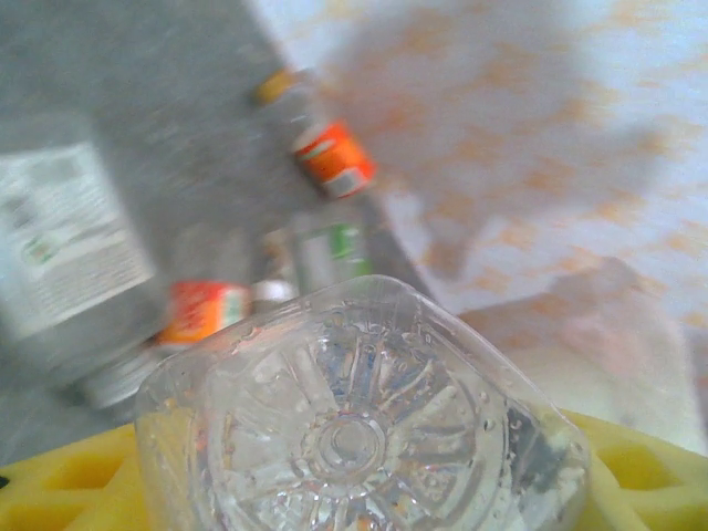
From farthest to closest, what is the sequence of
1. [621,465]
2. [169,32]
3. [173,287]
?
1. [169,32]
2. [173,287]
3. [621,465]

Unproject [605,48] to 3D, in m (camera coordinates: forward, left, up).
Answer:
(0.427, -0.255, 0.217)

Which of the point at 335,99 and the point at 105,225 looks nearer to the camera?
the point at 105,225

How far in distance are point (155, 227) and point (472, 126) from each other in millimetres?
375

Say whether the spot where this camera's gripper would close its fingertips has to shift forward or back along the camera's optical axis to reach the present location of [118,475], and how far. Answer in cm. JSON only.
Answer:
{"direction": "back", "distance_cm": 2.2}

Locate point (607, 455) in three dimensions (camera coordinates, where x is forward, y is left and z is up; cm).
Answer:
(6.6, -4.0, -2.9)

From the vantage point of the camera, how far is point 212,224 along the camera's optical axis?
377mm

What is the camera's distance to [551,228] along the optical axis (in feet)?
1.884

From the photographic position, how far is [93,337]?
23.0 cm

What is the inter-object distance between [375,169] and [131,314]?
414 mm

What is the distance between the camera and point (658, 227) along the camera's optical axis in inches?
20.87

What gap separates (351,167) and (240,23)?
19.5cm

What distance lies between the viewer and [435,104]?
1.682 feet

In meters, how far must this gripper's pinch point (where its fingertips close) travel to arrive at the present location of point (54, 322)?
0.192

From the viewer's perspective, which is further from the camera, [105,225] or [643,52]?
[643,52]

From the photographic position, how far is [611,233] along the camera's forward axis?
0.554m

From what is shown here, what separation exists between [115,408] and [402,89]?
1.434 feet

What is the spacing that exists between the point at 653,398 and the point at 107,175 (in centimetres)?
43.6

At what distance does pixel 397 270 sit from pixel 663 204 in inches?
13.15

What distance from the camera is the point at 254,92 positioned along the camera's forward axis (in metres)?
0.461

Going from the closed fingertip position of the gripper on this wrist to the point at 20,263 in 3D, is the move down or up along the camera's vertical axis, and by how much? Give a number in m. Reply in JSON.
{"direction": "up", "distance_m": 0.036}

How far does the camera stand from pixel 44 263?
0.219m

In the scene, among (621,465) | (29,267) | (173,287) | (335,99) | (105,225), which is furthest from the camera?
(335,99)

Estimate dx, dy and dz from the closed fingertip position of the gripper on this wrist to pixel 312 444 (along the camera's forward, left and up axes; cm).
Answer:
(-2.5, 0.7, 0.7)

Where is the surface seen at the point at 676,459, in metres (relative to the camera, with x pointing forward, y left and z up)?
(0.063, -0.048, -0.028)

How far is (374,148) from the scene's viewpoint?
22.60 inches
